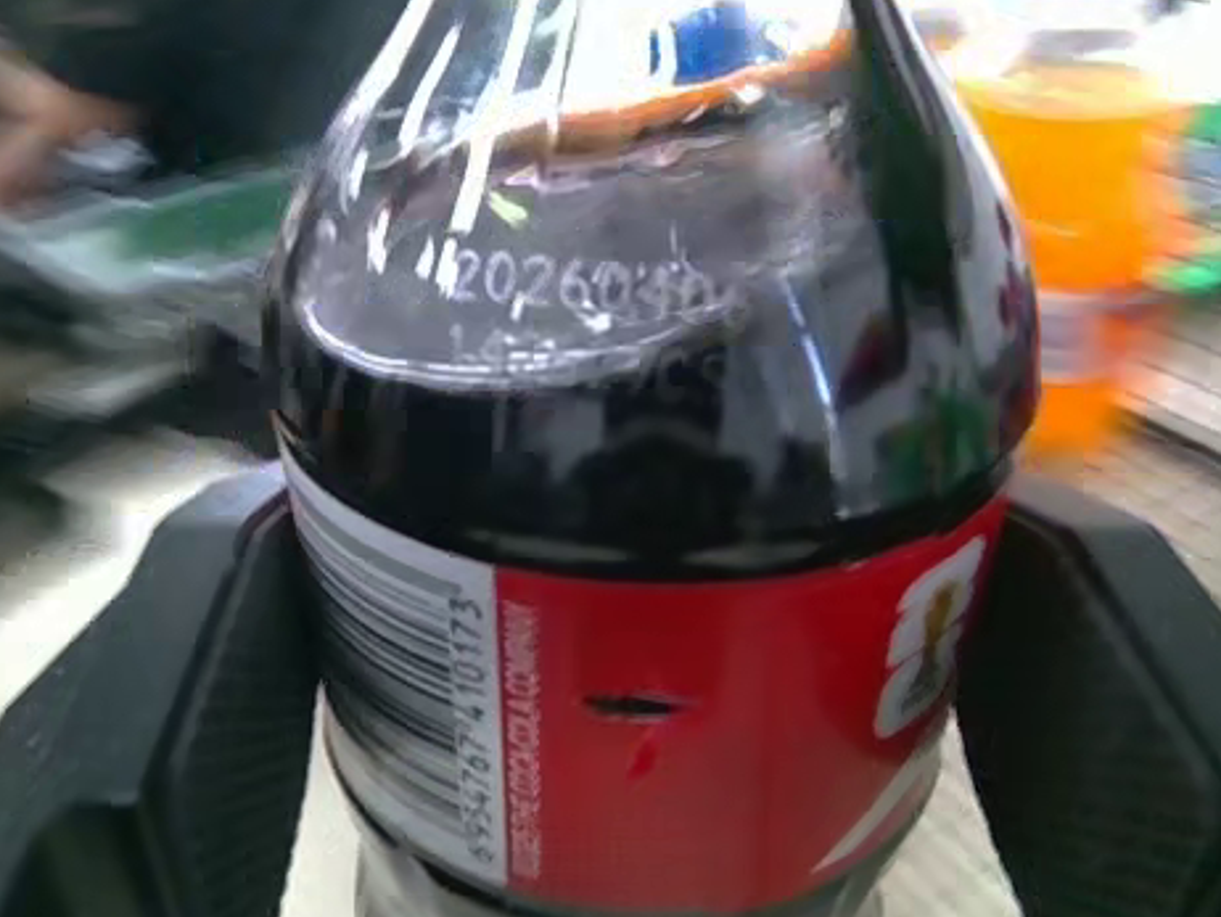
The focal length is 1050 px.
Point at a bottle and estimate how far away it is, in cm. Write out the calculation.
Pixel: (606, 746)
Edge pixels: (276, 430), (1024, 430)
Apparent size = 1024 − 276 = 748 px
True size ≈ 4.9 cm
Depth = focal length × true size / apparent size = 1050 × 4.9 / 748 = 6.9 cm
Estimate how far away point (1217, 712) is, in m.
0.061
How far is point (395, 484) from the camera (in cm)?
6.5
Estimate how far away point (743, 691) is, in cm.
6.5
